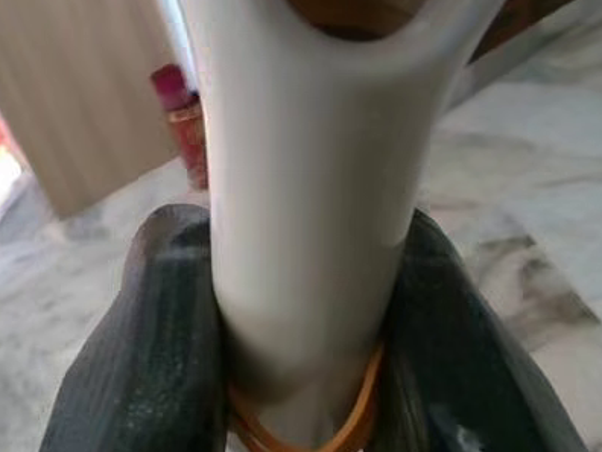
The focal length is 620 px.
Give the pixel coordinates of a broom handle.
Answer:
(297, 133)

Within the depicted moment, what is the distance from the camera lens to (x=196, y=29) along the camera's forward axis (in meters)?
0.057

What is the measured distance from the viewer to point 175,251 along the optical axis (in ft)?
0.232

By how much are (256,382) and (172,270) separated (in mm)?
16

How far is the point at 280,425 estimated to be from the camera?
0.248 ft

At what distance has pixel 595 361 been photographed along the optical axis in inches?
37.99

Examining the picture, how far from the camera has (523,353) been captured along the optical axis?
67 millimetres

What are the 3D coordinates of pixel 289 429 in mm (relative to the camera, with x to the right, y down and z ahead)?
(-2, 24, 76)

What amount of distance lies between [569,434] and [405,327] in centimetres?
1.8

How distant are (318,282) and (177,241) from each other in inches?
0.77

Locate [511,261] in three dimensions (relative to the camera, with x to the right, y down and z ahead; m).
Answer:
(0.367, 0.060, 1.132)

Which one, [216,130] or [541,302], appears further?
[541,302]

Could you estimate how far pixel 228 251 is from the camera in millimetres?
64

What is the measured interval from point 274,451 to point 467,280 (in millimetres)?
30

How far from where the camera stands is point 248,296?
0.065 m

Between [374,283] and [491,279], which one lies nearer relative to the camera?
[374,283]

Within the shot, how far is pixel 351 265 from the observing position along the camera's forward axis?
0.062m
